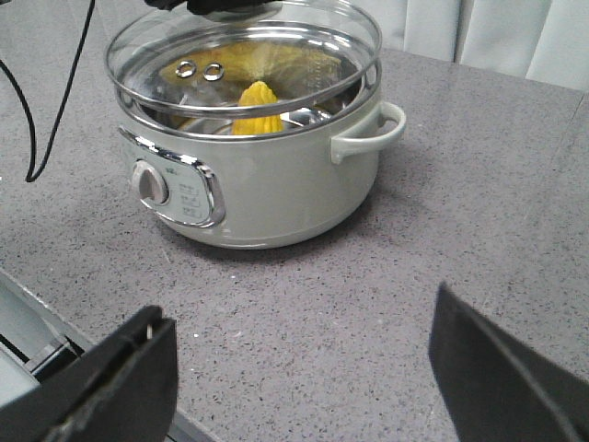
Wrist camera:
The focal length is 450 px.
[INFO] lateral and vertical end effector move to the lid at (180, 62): 12 centimetres left, 5 centimetres up
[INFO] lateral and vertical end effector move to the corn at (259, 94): 4 centimetres left, 2 centimetres up
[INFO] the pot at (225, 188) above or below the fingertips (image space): Above
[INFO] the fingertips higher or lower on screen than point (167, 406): Higher
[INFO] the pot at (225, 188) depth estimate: 35 centimetres
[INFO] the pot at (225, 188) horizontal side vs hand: Left
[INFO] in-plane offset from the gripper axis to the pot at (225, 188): 6 centimetres left, 4 centimetres down
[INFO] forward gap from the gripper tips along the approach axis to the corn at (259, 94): 37 centimetres
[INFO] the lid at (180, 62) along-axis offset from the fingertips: 38 centimetres
